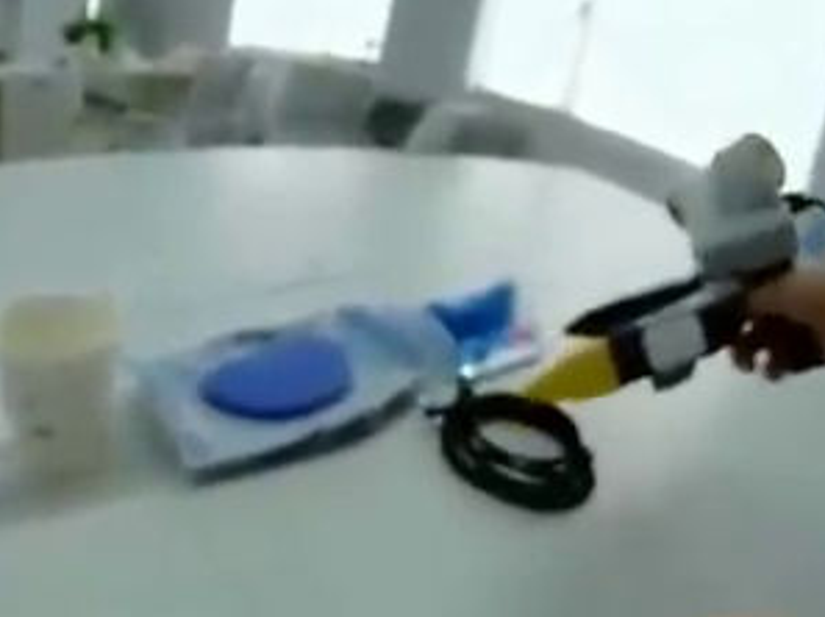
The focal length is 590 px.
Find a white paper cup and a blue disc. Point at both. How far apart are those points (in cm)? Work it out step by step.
White paper cup: at (51, 340), depth ≈ 27.5 cm
Blue disc: at (293, 376), depth ≈ 39.2 cm
Difference in the image plane ≈ 11.7 cm
Depth difference = 39.2 - 27.5 = 11.7 cm
Distance = √(difference in the image plane² + depth difference²) = √(11.7² + 11.7²) = 16.5 cm
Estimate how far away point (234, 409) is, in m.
0.361
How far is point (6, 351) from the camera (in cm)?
24.7
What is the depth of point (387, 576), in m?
0.280
